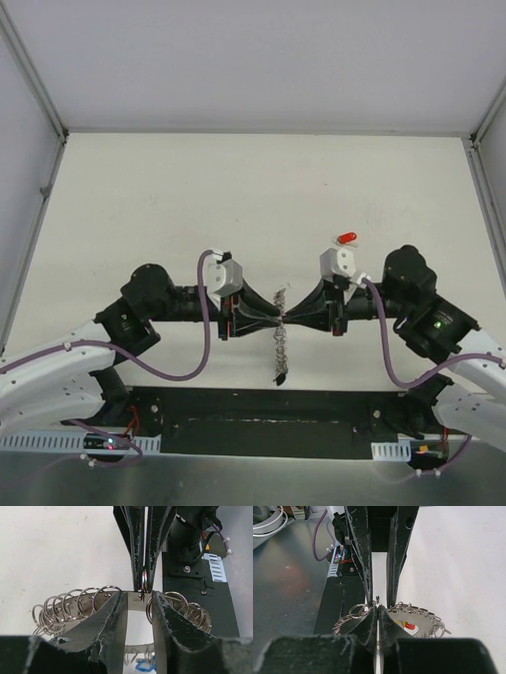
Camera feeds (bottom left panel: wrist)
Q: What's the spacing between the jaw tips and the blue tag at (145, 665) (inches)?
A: Around 8.7 in to the blue tag at (145, 665).
